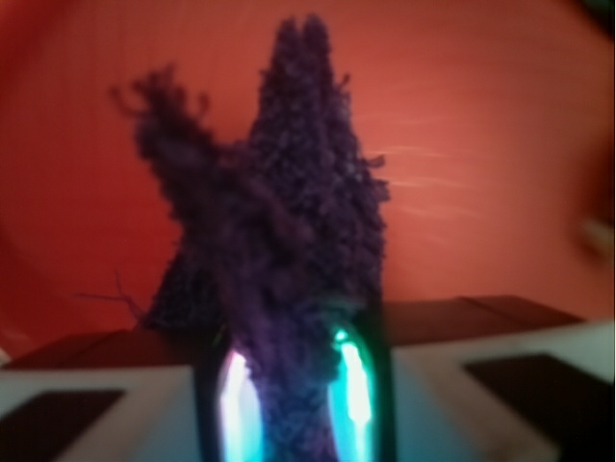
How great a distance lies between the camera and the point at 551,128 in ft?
0.282

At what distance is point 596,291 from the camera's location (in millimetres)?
93

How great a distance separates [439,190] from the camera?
0.089m

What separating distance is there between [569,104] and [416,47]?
0.163 feet

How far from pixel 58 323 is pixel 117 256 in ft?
0.100

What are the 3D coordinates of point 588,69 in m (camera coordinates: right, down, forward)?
(0.088, -0.049, 0.082)

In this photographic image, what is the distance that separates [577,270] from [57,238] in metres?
0.161

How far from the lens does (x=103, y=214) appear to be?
0.090 metres

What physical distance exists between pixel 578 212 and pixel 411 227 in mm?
54

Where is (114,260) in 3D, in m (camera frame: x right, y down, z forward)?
(-0.053, 0.007, 0.092)

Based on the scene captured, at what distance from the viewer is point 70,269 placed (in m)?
0.093

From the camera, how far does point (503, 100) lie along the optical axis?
0.276 ft

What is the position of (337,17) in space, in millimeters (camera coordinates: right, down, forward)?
(12, -56, 79)

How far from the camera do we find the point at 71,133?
3.38 inches

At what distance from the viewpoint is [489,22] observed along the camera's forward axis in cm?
8.0

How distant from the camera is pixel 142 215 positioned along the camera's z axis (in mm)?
90

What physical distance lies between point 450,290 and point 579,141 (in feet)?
0.194
